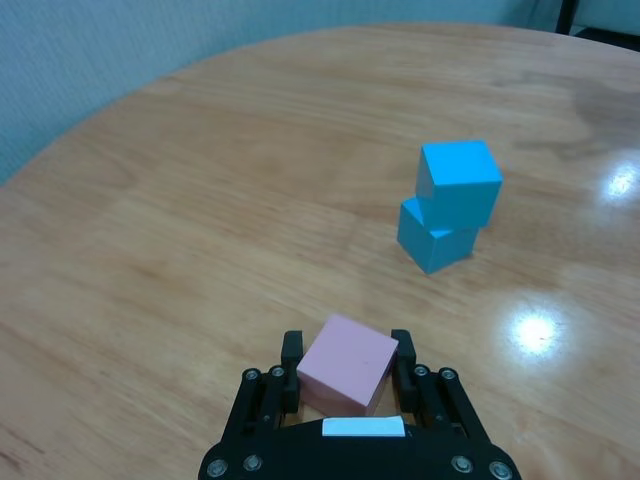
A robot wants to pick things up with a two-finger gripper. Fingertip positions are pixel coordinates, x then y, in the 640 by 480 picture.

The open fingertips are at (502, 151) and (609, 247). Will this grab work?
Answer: No

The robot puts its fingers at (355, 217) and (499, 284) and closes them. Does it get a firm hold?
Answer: No

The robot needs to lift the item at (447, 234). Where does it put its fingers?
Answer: [[387, 199], [510, 221]]

